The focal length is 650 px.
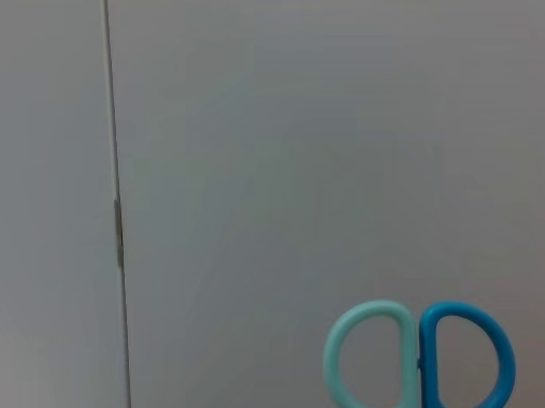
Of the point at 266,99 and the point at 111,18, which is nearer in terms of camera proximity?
the point at 266,99

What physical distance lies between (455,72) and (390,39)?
3.5cm

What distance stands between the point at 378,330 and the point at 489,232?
0.255 feet

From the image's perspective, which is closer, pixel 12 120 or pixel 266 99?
pixel 266 99

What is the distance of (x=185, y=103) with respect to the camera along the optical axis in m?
0.386

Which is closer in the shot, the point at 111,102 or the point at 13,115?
the point at 111,102

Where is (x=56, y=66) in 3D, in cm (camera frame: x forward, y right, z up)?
(45.1, -15.0, 9.6)

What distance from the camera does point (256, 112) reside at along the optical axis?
0.356 metres

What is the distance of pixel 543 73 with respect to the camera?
0.276 m

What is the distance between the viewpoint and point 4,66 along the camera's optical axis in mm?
487

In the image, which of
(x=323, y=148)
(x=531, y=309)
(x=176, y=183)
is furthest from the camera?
(x=176, y=183)

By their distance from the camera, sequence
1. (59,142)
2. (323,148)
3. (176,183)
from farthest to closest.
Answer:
(59,142) → (176,183) → (323,148)

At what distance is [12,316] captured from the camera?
0.532 meters

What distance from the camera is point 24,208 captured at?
0.500 metres

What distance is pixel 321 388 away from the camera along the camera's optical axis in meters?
0.360

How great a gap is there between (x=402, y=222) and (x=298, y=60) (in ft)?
0.323

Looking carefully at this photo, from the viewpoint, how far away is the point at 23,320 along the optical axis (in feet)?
1.719

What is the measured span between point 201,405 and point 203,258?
0.318 feet

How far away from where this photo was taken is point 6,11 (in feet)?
1.559

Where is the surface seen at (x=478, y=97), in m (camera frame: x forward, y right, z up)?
(0.291, 0.091, 0.047)

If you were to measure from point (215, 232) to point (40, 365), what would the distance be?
22.7 centimetres

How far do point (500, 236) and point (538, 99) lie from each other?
63 millimetres

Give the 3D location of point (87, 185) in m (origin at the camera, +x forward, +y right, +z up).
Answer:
(0.451, -0.128, 0.013)
